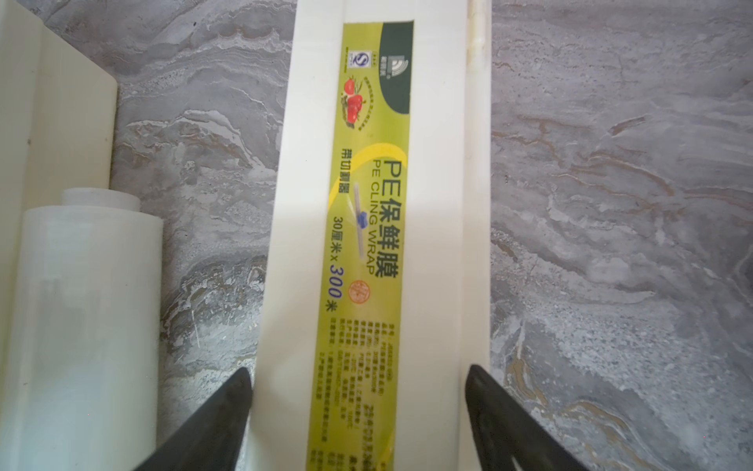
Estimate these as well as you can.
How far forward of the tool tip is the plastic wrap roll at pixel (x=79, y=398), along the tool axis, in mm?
25 millimeters
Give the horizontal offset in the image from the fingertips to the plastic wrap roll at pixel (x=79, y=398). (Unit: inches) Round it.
6 inches to the left
